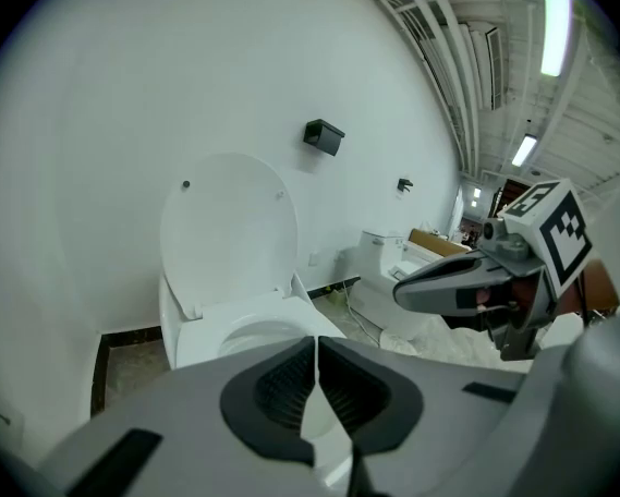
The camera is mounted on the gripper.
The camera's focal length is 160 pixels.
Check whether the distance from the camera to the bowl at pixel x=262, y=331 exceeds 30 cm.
yes

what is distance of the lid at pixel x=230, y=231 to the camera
40.7 cm

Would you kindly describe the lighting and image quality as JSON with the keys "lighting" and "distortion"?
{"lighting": "indoor, with bright strip lights on the ceiling", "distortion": "strong fisheye curvature with dark corners"}

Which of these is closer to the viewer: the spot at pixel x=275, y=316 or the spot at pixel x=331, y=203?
the spot at pixel x=275, y=316

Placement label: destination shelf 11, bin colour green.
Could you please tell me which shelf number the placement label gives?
Shelf 11

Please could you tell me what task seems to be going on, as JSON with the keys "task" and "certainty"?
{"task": "possibly handling or cleaning a toilet using two grippers", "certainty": "low, as no contact with the toilet is visible"}

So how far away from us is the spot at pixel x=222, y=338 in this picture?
30.5 cm

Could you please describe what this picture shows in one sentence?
A wide-angle view past a grey gripper with black fingers shows a white toilet with its lid raised against a white wall, with a second gripper bearing black-and-white markers on the right.

